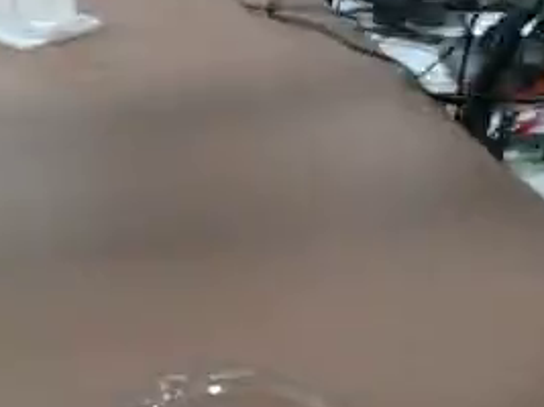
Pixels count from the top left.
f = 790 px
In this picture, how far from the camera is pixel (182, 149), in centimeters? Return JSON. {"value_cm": 59.6}
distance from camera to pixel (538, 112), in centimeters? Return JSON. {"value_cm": 64.0}
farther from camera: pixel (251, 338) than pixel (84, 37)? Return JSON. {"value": false}
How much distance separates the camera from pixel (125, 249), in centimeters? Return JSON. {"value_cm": 47.0}
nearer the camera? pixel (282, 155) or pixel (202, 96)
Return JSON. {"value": "pixel (282, 155)"}
